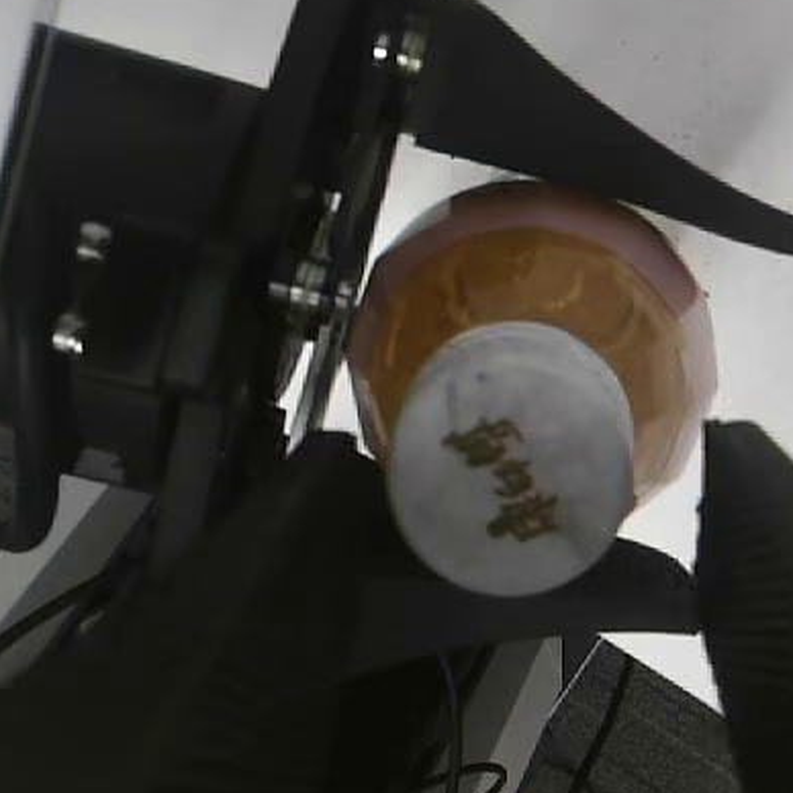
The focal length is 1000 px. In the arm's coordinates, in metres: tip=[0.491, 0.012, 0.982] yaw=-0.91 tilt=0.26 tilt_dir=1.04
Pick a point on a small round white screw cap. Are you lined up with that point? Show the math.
Small round white screw cap: at (509, 458)
Going straight down, the gripper lands at: (530, 502)
Gap right in the image ≈ -0.002 m
Gap up in the image ≈ 0.008 m
Image right, in the arm's axes = (cos(yaw), sin(yaw)) = (cos(-0.91), sin(-0.91)) = (0.614, -0.790)
Image up, in the arm's axes = (-sin(yaw), cos(yaw)) = (0.790, 0.614)
Move = gap right · image right + gap up · image up = -0.002 · (0.614, -0.790) + 0.008 · (0.790, 0.614) = (0.005, 0.006) m
Target = tip + move = (0.491, 0.012) + (0.005, 0.006) = (0.496, 0.018) m
Length of the move = √(0.005² + 0.006²) = 0.008 m
Lined up (within 0.02 m)? 0.008 < 0.02, so yes
